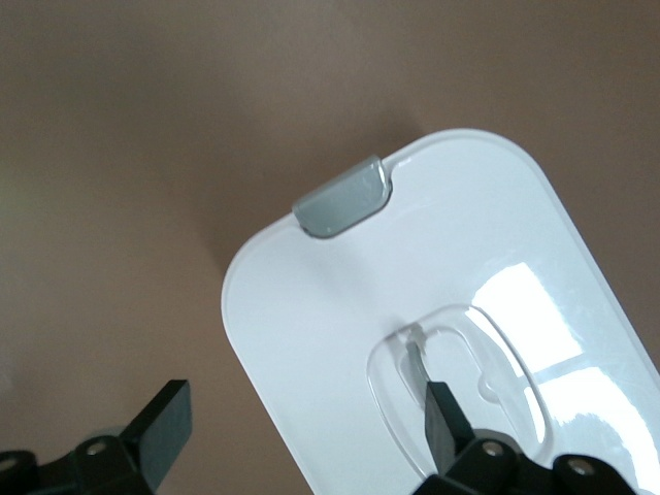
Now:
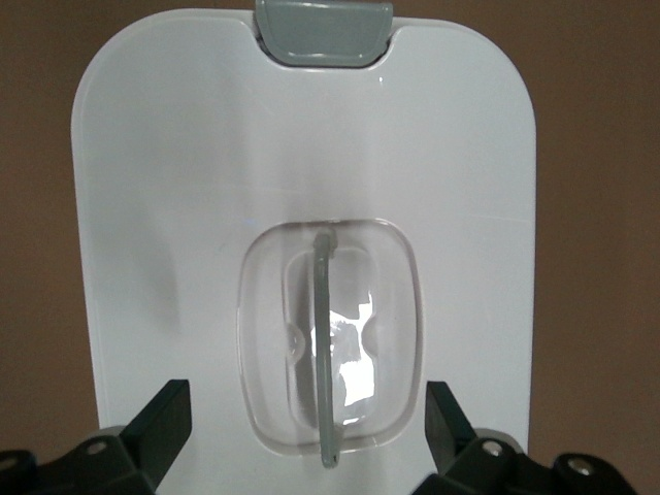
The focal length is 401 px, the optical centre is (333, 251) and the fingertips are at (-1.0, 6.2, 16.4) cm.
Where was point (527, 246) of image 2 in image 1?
[580, 266]
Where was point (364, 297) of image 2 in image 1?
[468, 362]
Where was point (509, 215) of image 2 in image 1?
[549, 252]
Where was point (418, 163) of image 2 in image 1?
[456, 250]
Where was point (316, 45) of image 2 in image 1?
[342, 214]
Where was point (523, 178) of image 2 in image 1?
[547, 218]
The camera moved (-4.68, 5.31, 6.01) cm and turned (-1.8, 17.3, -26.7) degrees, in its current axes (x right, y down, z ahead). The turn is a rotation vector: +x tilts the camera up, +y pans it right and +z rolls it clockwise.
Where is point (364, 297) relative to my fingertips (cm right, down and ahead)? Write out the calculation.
Same point in image 1: (468, 362)
Lens distortion: small
With the camera's turn undone = (468, 362) rotated by (1.8, -17.3, 26.7) degrees = (288, 365)
Disparity in x = 288 - 364 = -76 px
Pixels from centre = 288 - 333 = -45 px
Depth = (focal length × move right - pixels from centre × move ahead) / disparity = (401 × (-4.68) - (-45) × 6.01) / (-76) = (-1876.68 - (-270.45)) / (-76) = -1606.23 / (-76) = 21.1 cm
Right of the camera = (x - centre x) × depth / focal length = (364 - 333) × 21.1 / 401 = 1.6 cm
Down from the camera = (y - centre y) × depth / focal length = (297 - 251) × 21.1 / 401 = 2.4 cm
Offset = (right, down, depth) - fingertips = (1.6, 2.4, 21.1) - (-1.0, 6.2, 16.4) = (2.6, -3.8, 4.7) cm
If I closed now, would that point be between the fingertips? no
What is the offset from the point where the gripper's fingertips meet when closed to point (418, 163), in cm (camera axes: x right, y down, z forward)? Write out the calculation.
Same point in image 1: (456, 250)
Lens distortion: small
With the camera's turn undone = (456, 250) rotated by (1.8, -17.3, 26.7) degrees = (326, 264)
Disparity in y = 264 - 163 = 101 px
Pixels from centre = 264 - 251 = 13 px
Depth = (focal length × move down - pixels from centre × move ahead) / disparity = (401 × 5.31 - 13 × 6.01) / 101 = (2129.31 - 78.13) / 101 = 2051.18 / 101 = 20.3 cm
Right of the camera = (x - centre x) × depth / focal length = (418 - 333) × 20.3 / 401 = 4.3 cm
Down from the camera = (y - centre y) × depth / focal length = (163 - 251) × 20.3 / 401 = -4.5 cm
Offset = (right, down, depth) - fingertips = (4.3, -4.5, 20.3) - (-1.0, 6.2, 16.4) = (5.3, -10.7, 3.9) cm
If I closed now, would that point be between the fingertips? no
